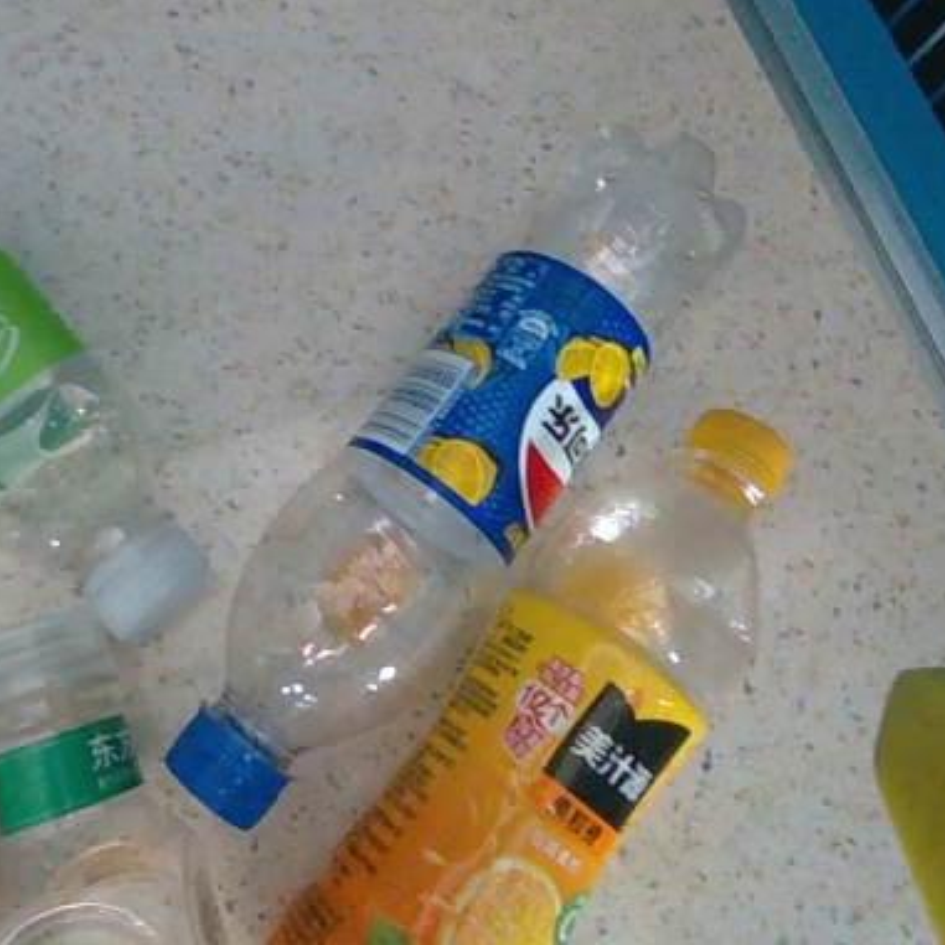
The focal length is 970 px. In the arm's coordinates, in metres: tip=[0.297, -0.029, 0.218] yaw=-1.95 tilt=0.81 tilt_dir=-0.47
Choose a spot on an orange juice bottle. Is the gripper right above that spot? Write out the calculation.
Orange juice bottle: pixel (484, 844)
Where the gripper would land: (330, 716)
Gap right in the picture ≈ 0.036 m
Gap up in the picture ≈ -0.029 m
Picture right, in the arm's axes = (cos(yaw), sin(yaw)) = (cos(-1.95), sin(-1.95)) = (-0.370, -0.929)
Picture up, in the arm's axes = (-sin(yaw), cos(yaw)) = (0.929, -0.370)
Move = gap right · picture right + gap up · picture up = 0.036 · (-0.370, -0.929) + (-0.029) · (0.929, -0.370) = (-0.040, -0.023) m
Goal = tip + move = (0.297, -0.029) + (-0.040, -0.023) = (0.257, -0.052) m
Distance to move = √((-0.040)² + (-0.023)²) = 0.046 m
Lined up (within 0.02 m)? 0.046 ≥ 0.02, so no
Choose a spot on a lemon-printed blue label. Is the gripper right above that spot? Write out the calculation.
Lemon-printed blue label: pixel (517, 388)
Where the gripper would land: (330, 716)
Gap right in the picture ≈ 0.049 m
Gap up in the picture ≈ 0.083 m
Picture right, in the arm's axes = (cos(yaw), sin(yaw)) = (cos(-1.95), sin(-1.95)) = (-0.370, -0.929)
Picture up, in the arm's axes = (-sin(yaw), cos(yaw)) = (0.929, -0.370)
Move = gap right · picture right + gap up · picture up = 0.049 · (-0.370, -0.929) + 0.083 · (0.929, -0.370) = (0.059, -0.076) m
Goal = tip + move = (0.297, -0.029) + (0.059, -0.076) = (0.356, -0.105) m
Distance to move = √(0.059² + (-0.076)²) = 0.096 m
Lined up (within 0.02 m)? 0.096 ≥ 0.02, so no
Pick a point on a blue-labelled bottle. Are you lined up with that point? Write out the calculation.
Blue-labelled bottle: pixel (373, 574)
Where the gripper would land: (330, 716)
Gap right in the picture ≈ 0.010 m
Gap up in the picture ≈ 0.034 m
Picture right, in the arm's axes = (cos(yaw), sin(yaw)) = (cos(-1.95), sin(-1.95)) = (-0.370, -0.929)
Picture up, in the arm's axes = (-sin(yaw), cos(yaw)) = (0.929, -0.370)
Move = gap right · picture right + gap up · picture up = 0.010 · (-0.370, -0.929) + 0.034 · (0.929, -0.370) = (0.028, -0.022) m
Goal = tip + move = (0.297, -0.029) + (0.028, -0.022) = (0.325, -0.051) m
Distance to move = √(0.028² + (-0.022)²) = 0.036 m
Lined up (within 0.02 m)? 0.036 ≥ 0.02, so no
